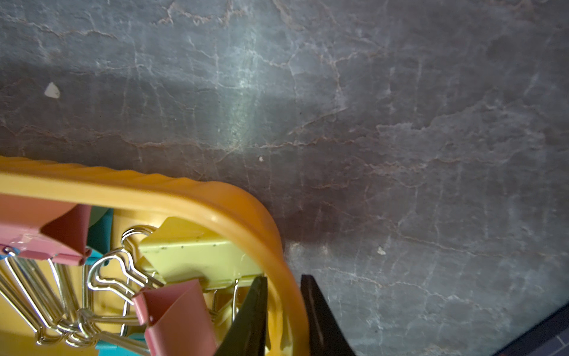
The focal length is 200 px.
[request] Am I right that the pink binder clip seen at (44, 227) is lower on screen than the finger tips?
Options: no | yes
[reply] no
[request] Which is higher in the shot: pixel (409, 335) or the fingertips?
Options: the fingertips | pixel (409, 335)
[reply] the fingertips
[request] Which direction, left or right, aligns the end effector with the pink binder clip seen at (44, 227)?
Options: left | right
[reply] left
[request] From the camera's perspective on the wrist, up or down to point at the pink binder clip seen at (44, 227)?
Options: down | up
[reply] up
